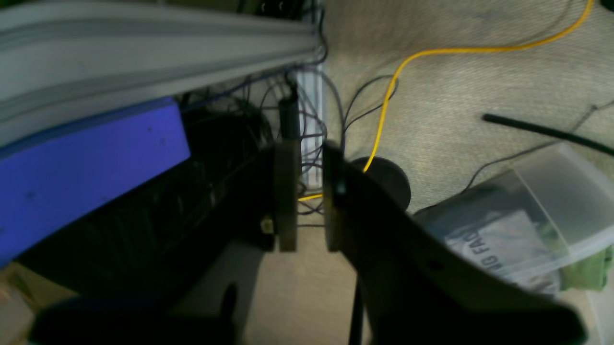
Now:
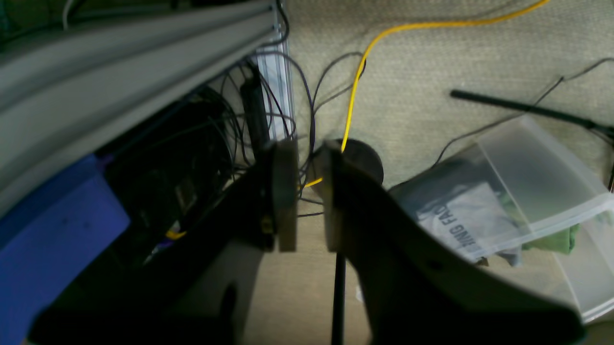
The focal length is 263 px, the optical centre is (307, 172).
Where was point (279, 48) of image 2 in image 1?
[317, 68]
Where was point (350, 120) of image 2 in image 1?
[379, 139]
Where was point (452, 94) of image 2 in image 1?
[484, 118]
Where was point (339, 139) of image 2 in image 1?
[367, 156]
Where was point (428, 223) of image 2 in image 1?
[457, 250]
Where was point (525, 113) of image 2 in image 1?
[562, 140]
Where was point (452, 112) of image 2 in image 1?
[485, 136]
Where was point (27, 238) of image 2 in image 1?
[115, 129]
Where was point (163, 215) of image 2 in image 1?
[196, 208]
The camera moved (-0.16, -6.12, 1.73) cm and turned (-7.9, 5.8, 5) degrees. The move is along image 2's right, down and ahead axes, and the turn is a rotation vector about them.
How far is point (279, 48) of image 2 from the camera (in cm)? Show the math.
In image 1: (317, 68)
Lens distortion: small
With the camera's turn undone = (317, 68) rotated by (7.9, -5.8, -5) degrees = (279, 24)
Parallax in y = 24 - 48 = -24 px
Pixels from centre = 24 - 172 = -148 px
Depth = (focal length · move down - pixels from centre · move ahead) / parallax = (263 · (-6.12) - (-148) · 1.73) / (-24) = (-1609.56 - (-256.04)) / (-24) = -1353.52 / (-24) = 56.4 cm
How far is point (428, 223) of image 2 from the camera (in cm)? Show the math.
In image 1: (457, 250)
Lens distortion: small
With the camera's turn undone = (457, 250) rotated by (7.9, -5.8, -5) degrees = (424, 198)
Parallax in y = 198 - 223 = -25 px
Pixels from centre = 198 - 172 = 26 px
Depth = (focal length · move down - pixels from centre · move ahead) / parallax = (263 · (-6.12) - 26 · 1.73) / (-25) = (-1609.56 - 44.98) / (-25) = -1654.54 / (-25) = 66.2 cm
